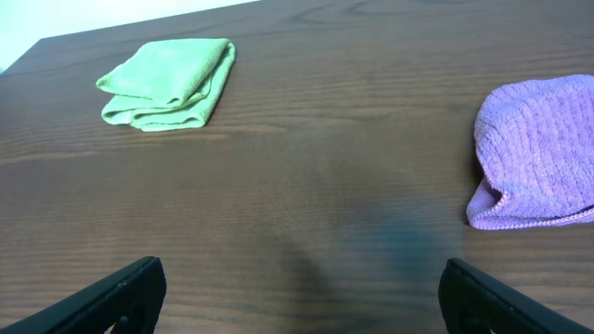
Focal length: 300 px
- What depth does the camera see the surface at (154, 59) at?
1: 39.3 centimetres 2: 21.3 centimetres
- 1
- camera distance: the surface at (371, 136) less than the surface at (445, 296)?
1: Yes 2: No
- 2
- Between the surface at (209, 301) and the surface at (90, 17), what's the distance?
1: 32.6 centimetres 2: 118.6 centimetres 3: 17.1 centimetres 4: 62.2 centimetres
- 4
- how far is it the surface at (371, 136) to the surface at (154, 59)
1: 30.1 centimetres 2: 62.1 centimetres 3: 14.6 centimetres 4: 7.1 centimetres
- 1
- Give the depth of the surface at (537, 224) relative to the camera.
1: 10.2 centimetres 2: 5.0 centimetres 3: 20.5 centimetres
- 3
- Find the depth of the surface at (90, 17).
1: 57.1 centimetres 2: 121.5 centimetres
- 1
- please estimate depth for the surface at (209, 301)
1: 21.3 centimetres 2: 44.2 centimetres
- 1
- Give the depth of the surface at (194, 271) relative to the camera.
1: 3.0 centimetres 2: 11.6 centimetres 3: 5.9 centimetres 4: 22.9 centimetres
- 4
